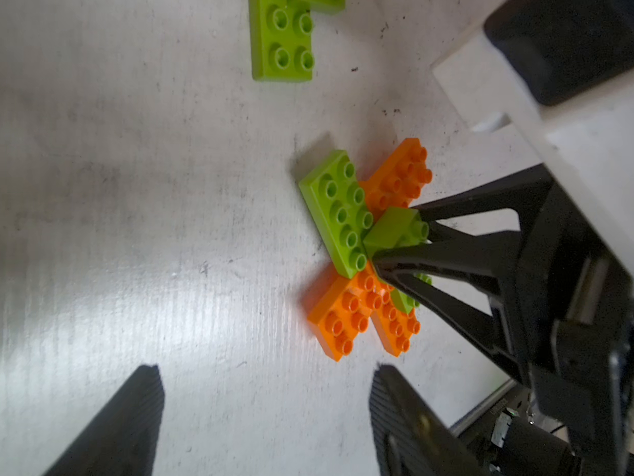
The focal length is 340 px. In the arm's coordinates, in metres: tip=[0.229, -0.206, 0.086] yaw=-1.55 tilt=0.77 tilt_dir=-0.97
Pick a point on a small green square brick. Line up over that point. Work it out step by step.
Small green square brick: pixel (396, 229)
Where the gripper would land: (163, 300)
Error right in the picture ≈ 0.123 m
Error up in the picture ≈ 0.020 m
Picture right, in the arm's axes = (cos(yaw), sin(yaw)) = (cos(-1.55), sin(-1.55)) = (0.021, -1.000)
Picture up, in the arm's axes = (-sin(yaw), cos(yaw)) = (1.000, 0.021)
Move = error right × picture right + error up × picture up = 0.123 × (0.021, -1.000) + 0.020 × (1.000, 0.021) = (0.023, -0.123) m
New position = tip + move = (0.229, -0.206) + (0.023, -0.123) = (0.252, -0.329) m
Length of the move = √(0.023² + (-0.123)²) = 0.125 m
Lined up before moving (within 0.02 m)? 0.125 ≥ 0.02, so no
